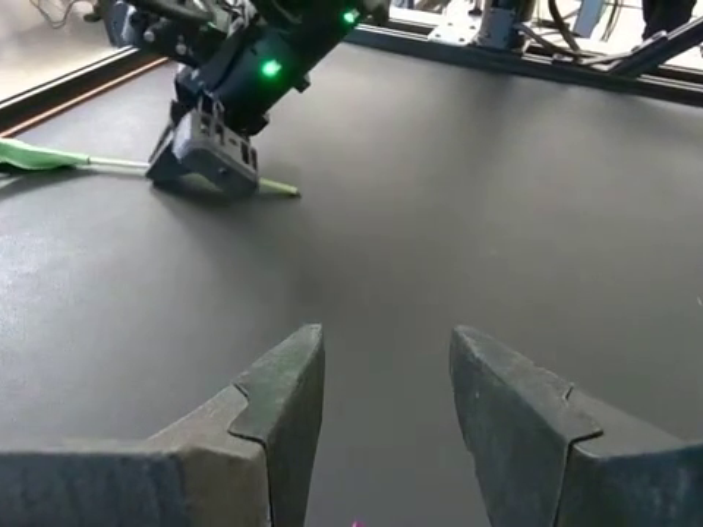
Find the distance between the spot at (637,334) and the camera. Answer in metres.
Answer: 0.27 metres
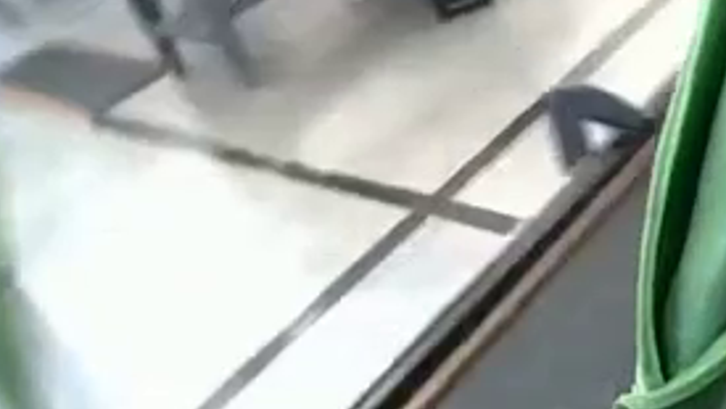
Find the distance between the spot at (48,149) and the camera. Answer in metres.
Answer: 4.15 metres
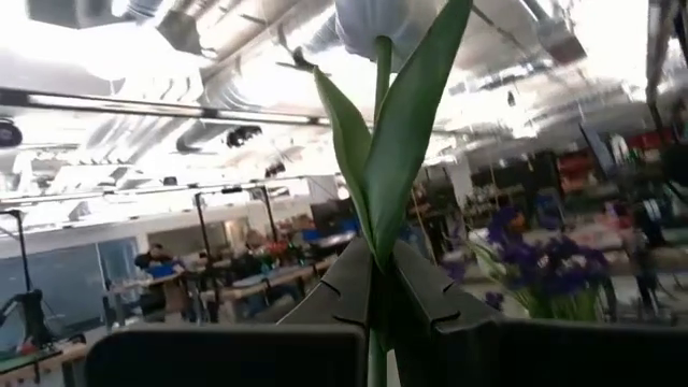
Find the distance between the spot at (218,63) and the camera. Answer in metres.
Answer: 2.90 metres
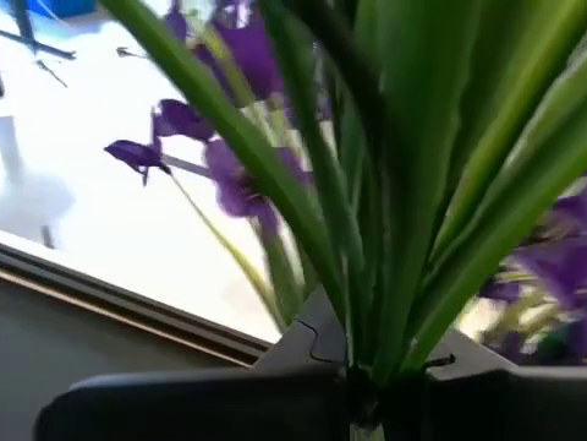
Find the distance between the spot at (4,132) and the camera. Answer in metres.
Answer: 2.05 metres
